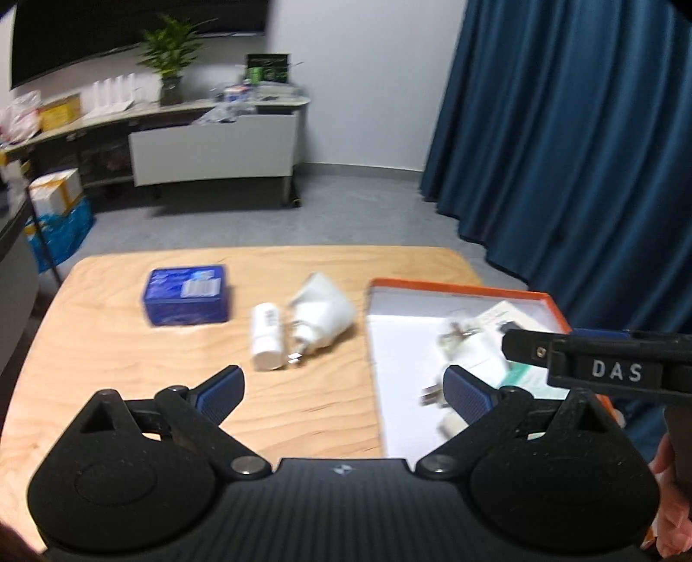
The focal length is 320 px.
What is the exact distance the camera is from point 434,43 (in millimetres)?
1133

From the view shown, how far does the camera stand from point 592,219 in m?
0.724

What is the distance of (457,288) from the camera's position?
0.318 m

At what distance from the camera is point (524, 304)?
1.112 ft

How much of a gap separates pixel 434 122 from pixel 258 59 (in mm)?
928

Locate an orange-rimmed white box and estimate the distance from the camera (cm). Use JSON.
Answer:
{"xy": [467, 289], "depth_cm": 32.0}

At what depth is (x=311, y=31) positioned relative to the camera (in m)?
1.045

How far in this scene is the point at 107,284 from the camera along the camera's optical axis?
30.6 centimetres

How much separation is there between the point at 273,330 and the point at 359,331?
0.296 feet

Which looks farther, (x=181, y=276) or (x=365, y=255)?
(x=365, y=255)

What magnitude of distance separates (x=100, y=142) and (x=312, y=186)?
39.15 inches

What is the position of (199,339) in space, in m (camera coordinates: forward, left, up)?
(0.278, 0.136, -0.041)

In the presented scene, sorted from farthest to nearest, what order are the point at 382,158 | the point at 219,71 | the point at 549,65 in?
1. the point at 382,158
2. the point at 219,71
3. the point at 549,65

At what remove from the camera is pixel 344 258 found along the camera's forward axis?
0.408 meters

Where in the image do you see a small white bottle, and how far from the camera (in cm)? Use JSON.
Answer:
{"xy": [268, 335], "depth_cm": 25.9}

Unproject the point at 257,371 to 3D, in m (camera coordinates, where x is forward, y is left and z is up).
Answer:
(0.264, 0.075, -0.065)

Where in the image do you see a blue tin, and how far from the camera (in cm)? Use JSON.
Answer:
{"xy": [186, 294], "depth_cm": 27.6}

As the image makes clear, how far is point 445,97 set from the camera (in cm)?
123.5

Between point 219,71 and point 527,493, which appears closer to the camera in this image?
point 527,493

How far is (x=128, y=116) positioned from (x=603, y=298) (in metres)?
1.676

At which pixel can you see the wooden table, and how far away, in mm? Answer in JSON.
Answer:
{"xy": [108, 346], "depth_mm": 248}

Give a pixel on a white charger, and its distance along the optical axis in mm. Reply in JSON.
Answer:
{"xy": [322, 311], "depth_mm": 272}
